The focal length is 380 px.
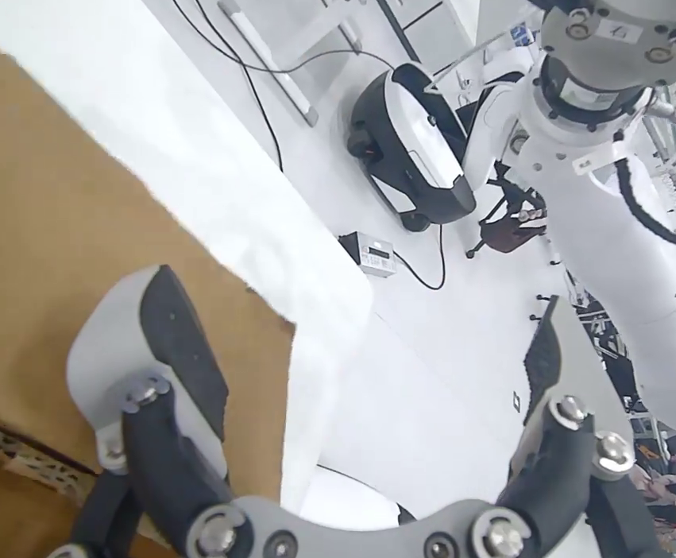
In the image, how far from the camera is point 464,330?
6.798ft

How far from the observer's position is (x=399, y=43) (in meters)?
2.23

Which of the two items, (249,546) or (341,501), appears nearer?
(249,546)

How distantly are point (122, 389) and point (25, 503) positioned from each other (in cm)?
18.9

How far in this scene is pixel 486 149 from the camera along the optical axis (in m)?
1.47

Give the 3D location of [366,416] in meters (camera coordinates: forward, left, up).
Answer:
(1.366, -0.106, -0.499)

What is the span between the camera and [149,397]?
0.268ft

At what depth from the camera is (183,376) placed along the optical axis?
9.4 centimetres

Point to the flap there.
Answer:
[1,182]

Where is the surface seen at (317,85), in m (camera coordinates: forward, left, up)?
(1.501, 0.081, 0.765)

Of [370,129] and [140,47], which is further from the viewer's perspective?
[370,129]

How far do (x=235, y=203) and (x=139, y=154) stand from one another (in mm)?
89

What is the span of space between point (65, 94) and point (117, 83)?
4.3 cm

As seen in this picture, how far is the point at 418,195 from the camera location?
159.3cm

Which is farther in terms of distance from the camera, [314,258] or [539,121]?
[314,258]

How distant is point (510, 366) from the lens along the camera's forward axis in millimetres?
2500

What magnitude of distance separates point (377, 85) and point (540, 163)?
139.2 centimetres

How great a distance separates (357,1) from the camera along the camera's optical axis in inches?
42.37
